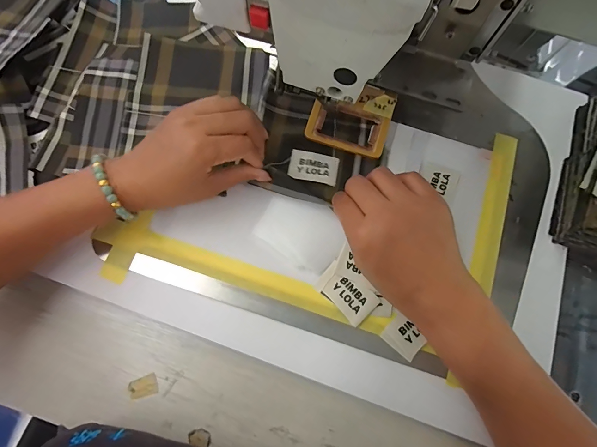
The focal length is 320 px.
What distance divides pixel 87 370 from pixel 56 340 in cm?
4.2

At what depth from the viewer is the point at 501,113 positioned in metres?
0.36

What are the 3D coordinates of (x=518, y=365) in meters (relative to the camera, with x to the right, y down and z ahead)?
(0.151, 0.098, 0.220)

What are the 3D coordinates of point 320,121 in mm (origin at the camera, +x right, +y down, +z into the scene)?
(23, -105, 331)

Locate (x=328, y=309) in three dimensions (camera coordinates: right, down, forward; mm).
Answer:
(28, 80, 298)

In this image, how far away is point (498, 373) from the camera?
22.1 cm

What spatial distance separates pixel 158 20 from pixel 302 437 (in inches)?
19.13

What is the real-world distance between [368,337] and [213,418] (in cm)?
16.0

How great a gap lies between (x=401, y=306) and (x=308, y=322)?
0.09m

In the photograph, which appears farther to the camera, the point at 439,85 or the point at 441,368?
the point at 439,85

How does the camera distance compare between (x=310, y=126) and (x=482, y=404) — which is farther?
(x=310, y=126)

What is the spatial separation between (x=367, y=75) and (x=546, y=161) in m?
0.25

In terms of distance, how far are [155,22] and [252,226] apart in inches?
11.20

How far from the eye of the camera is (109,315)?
0.31 m

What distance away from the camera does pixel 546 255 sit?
320mm

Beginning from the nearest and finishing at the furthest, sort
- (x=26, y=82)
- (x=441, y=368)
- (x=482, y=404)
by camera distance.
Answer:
(x=482, y=404)
(x=441, y=368)
(x=26, y=82)

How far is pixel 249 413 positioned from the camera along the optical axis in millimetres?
295

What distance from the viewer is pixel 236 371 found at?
1.001 feet

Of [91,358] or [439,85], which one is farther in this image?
[439,85]

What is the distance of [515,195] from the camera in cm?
33.8

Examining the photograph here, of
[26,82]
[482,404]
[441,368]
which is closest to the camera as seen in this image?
[482,404]

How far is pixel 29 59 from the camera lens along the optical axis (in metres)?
0.34

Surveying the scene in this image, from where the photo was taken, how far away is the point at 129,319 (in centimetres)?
30.8
